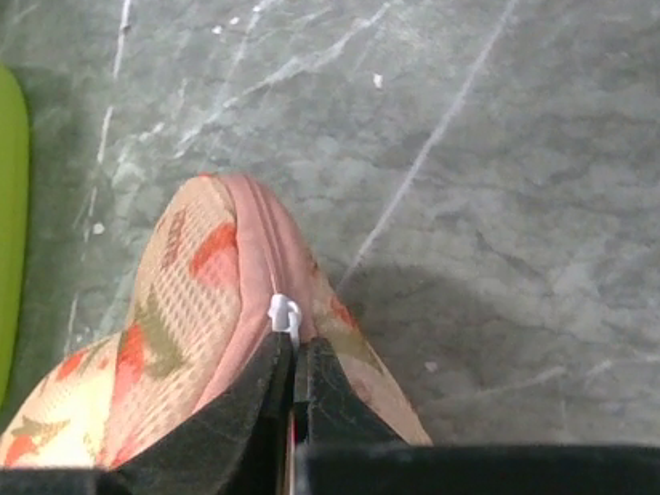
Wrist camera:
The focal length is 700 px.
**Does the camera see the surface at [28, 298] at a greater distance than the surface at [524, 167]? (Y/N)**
Y

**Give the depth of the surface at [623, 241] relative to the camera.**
212 mm

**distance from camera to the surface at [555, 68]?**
227 mm

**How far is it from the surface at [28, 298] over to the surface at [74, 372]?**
113 mm

